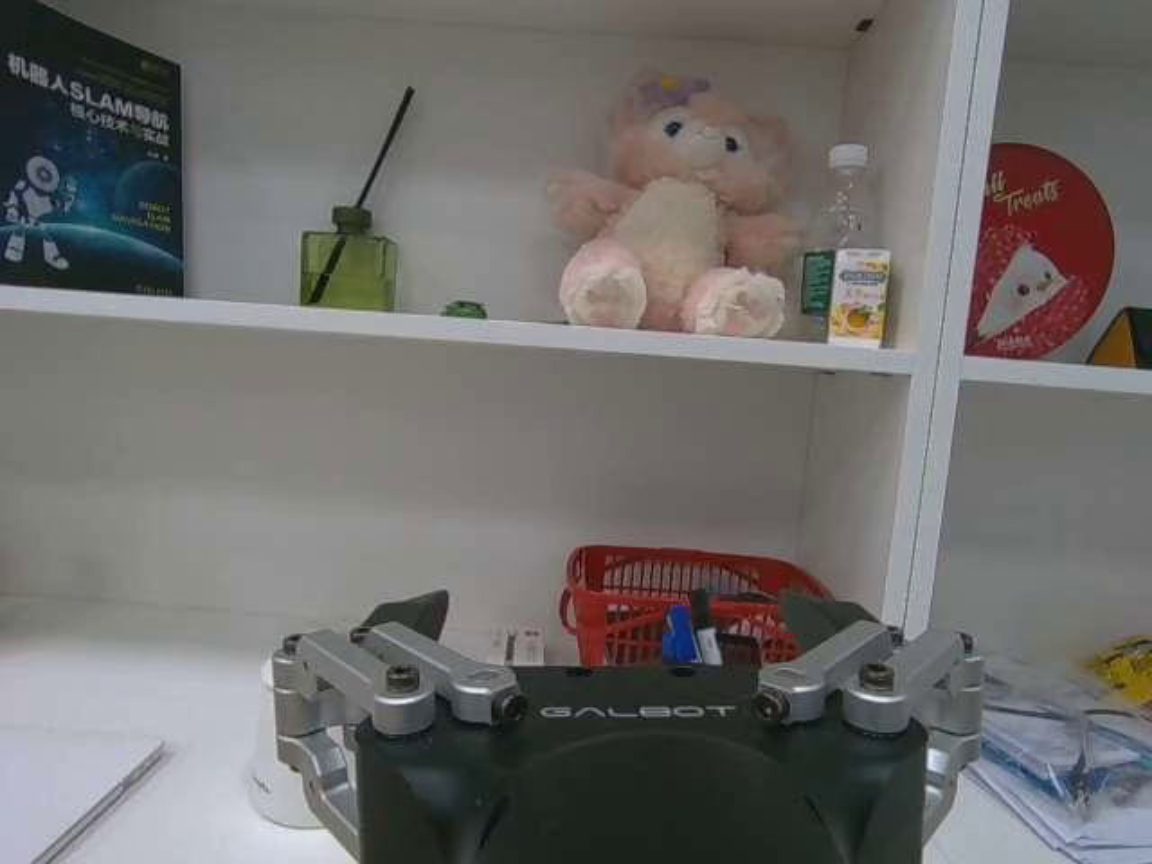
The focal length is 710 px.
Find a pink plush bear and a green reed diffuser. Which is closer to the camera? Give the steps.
Pink plush bear: at (686, 238), depth ≈ 64.2 cm
Green reed diffuser: at (346, 261), depth ≈ 73.2 cm
Compare the depths: 64.2 < 73.2
Closer: pink plush bear
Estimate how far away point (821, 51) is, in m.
0.733
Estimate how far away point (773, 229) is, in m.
0.658
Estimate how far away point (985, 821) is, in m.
0.521
